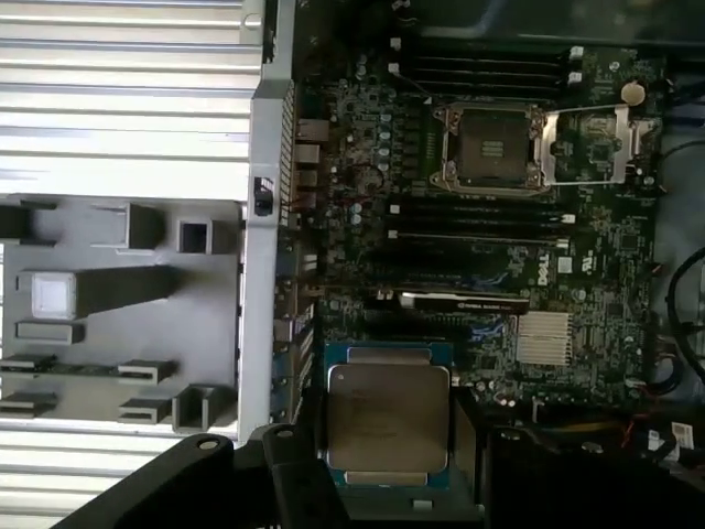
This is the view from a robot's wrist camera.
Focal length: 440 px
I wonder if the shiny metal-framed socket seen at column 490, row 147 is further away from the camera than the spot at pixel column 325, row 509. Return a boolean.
True
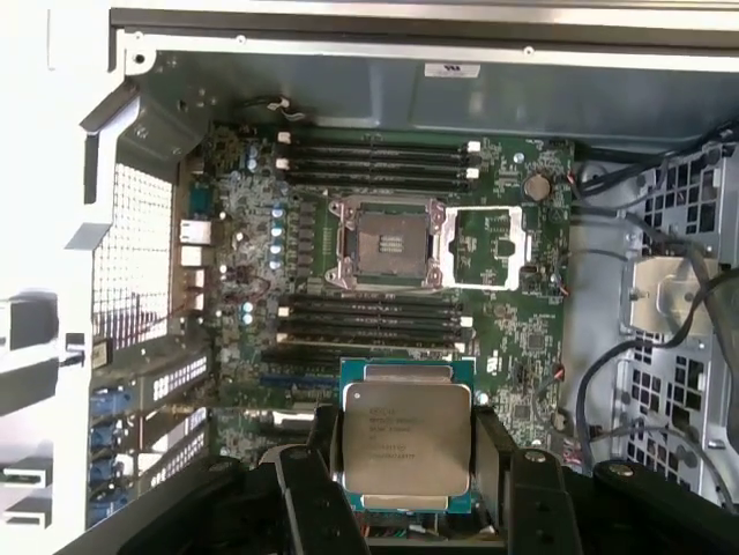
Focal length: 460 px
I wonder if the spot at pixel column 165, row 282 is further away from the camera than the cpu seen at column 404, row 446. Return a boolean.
True
